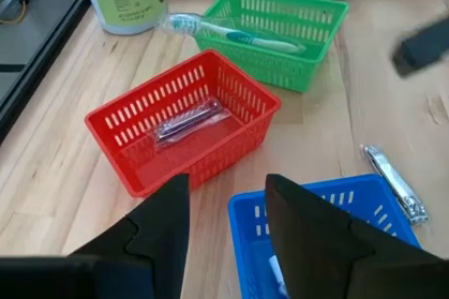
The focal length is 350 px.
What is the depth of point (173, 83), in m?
0.362
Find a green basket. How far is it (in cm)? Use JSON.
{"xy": [313, 15], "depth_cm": 41.3}
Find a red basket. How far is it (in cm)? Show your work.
Pixel: (136, 151)
Edge pixels: (160, 74), (218, 172)
Apparent span = √((218 - 160)² + (172 - 74)²) = 114 px
Actual span ≈ 11.5 cm
Depth = focal length × actual span / apparent span = 350 × 11.5 / 114 = 35.3 cm
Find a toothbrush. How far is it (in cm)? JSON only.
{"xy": [227, 34], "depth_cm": 39.0}
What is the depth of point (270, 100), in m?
0.310
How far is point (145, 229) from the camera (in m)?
0.070
